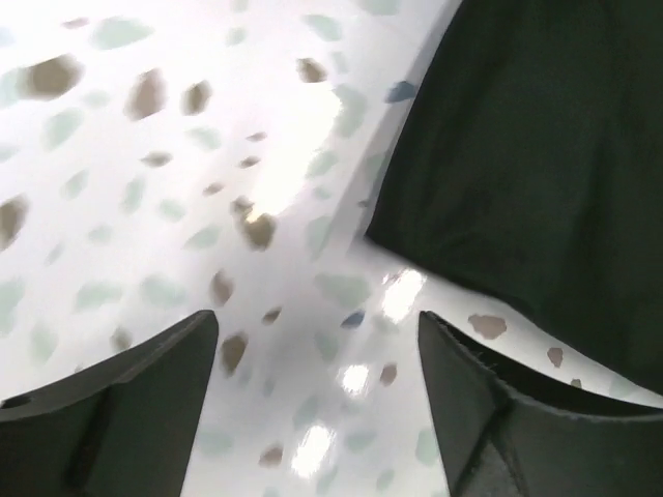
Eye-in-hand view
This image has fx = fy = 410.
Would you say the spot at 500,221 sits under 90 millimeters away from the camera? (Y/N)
N
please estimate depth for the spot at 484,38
approx. 190 millimeters
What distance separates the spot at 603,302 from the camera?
approx. 207 millimeters
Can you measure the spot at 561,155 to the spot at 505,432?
approx. 170 millimeters
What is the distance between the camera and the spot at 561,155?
approx. 199 millimeters
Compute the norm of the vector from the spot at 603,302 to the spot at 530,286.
approx. 43 millimeters
